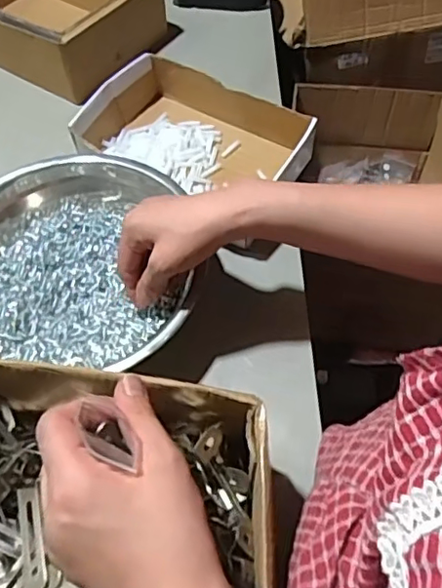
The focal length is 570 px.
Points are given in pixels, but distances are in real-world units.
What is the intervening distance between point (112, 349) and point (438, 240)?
29.1 centimetres

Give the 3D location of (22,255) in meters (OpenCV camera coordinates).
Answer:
(-0.197, -0.040, 0.571)

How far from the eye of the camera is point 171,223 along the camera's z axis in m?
0.457

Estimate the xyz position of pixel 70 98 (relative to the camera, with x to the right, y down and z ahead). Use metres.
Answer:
(-0.200, -0.260, 0.724)

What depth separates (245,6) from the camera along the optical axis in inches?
32.56

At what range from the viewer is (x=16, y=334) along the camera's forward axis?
1.753 feet

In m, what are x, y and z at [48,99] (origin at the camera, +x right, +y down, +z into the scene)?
(-0.239, -0.267, 0.750)

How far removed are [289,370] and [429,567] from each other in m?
0.324

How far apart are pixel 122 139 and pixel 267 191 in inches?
11.85

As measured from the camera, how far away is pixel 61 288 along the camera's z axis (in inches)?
22.28

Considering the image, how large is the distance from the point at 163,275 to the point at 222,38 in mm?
505

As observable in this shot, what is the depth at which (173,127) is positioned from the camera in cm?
68.7

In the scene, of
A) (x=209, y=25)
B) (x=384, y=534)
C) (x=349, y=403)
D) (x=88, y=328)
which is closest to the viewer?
(x=384, y=534)

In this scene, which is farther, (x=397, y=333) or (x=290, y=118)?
(x=397, y=333)

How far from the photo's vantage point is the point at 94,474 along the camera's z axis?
0.318 meters

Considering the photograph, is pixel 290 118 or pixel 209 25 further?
pixel 209 25

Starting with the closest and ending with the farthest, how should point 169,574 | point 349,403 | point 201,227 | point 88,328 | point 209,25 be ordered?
point 169,574 → point 201,227 → point 88,328 → point 209,25 → point 349,403

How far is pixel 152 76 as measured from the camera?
69.4 centimetres

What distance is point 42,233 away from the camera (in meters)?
0.589

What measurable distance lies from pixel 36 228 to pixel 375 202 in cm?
35.0

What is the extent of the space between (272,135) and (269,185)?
0.233m

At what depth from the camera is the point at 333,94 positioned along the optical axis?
33.25 inches

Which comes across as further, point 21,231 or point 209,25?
point 209,25
